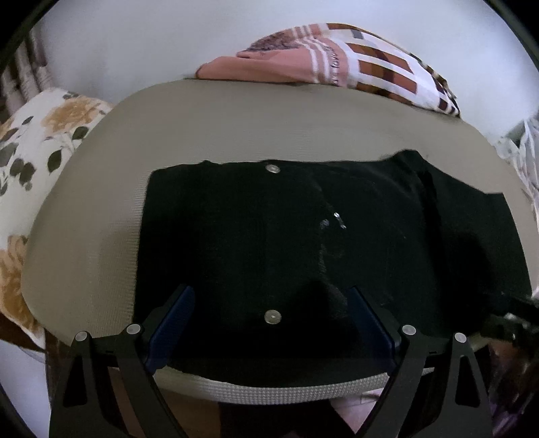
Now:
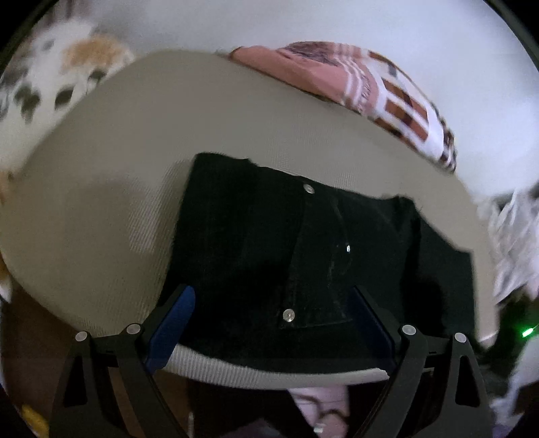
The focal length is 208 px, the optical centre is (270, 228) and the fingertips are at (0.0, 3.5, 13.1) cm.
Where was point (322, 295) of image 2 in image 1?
[315, 286]
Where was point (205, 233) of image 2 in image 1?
[169, 240]
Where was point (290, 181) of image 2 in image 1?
[252, 168]
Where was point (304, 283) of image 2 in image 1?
[288, 276]
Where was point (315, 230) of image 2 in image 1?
[288, 212]
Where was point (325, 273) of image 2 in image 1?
[315, 258]
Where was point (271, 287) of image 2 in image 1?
[245, 287]
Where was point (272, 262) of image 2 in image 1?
[245, 257]
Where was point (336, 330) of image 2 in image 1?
[340, 325]
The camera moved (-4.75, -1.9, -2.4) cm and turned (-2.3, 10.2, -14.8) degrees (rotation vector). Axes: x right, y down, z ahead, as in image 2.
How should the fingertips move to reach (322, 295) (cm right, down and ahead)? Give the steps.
Same point in image 1: (315, 286)
Lens distortion: small
Without the rotation = (315, 286) rotated by (2.3, -10.2, 14.8) degrees = (263, 281)
Shift in x = 263 - 322 = -59 px
Pixels from centre = 263 - 270 = -7 px
Depth = (focal length · move right - pixels from centre · move ahead) / shift = (208 · (-4.75) - (-7) · (-2.4)) / (-59) = (-988 - 16.8) / (-59) = -1004.8 / (-59) = 17.0 cm
Right of the camera ≈ 4.5 cm
Down from the camera ≈ 5.8 cm
Offset = (right, down, depth) - fingertips = (4.5, 5.8, 17.0) - (0.0, 3.5, 13.1) = (4.5, 2.3, 3.9) cm
Between the fingers? no
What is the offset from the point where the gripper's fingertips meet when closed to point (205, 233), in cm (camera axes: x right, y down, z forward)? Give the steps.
Same point in image 1: (169, 240)
Lens distortion: too large to triangulate
Estimated depth ≈ 13.7 cm
Right of the camera = (x - centre x) · depth / focal length = (205 - 270) · 13.7 / 208 = -4.3 cm
Down from the camera = (y - centre y) · depth / focal length = (233 - 228) · 13.7 / 208 = 0.3 cm
Offset = (right, down, depth) - fingertips = (-4.3, 0.3, 13.7) - (0.0, 3.5, 13.1) = (-4.3, -3.2, 0.6) cm
Between the fingers? no
